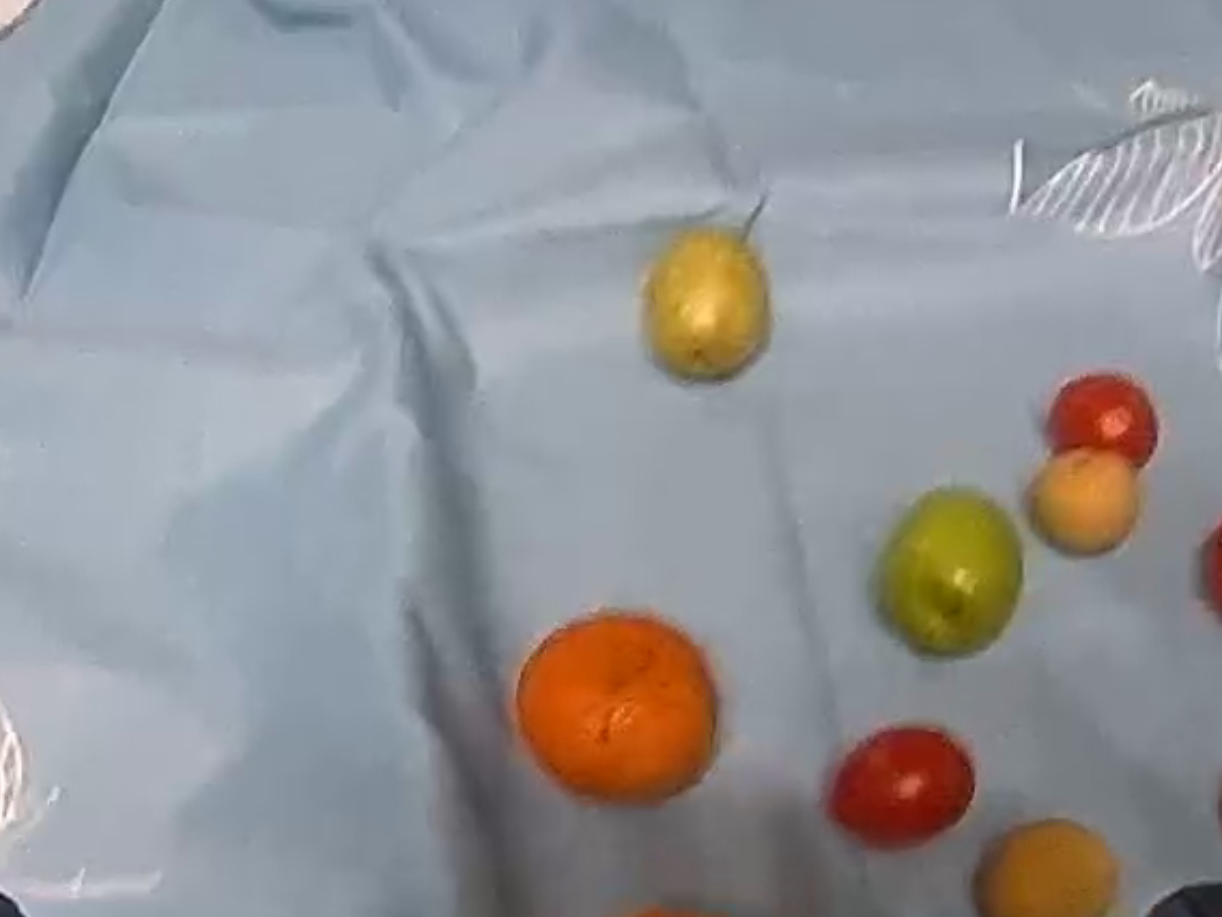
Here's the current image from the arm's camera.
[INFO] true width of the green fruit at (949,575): 3.2cm
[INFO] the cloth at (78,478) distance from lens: 34.1cm
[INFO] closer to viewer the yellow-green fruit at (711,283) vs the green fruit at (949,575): The green fruit
